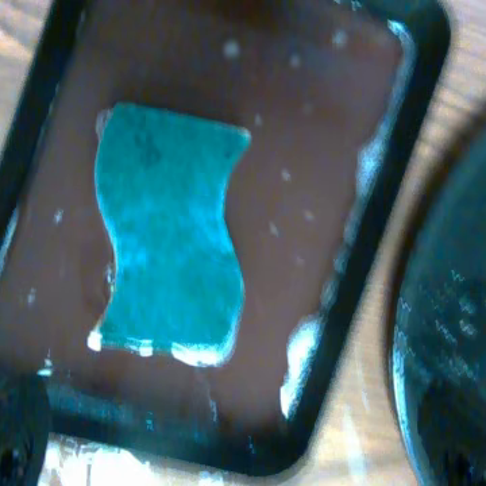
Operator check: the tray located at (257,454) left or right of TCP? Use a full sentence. Relative to the gripper, the tray located at (257,454) is on the right.
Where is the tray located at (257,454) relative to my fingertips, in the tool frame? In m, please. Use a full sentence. The hand-frame displacement from the fingertips to the tray located at (257,454) is 0.013 metres right, 0.148 metres down and 0.103 metres forward.
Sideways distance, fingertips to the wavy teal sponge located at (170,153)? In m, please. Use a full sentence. I need to move sideways to line up with the wavy teal sponge located at (170,153), and the move is 0.031 metres left.
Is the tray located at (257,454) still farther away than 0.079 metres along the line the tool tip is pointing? Yes.
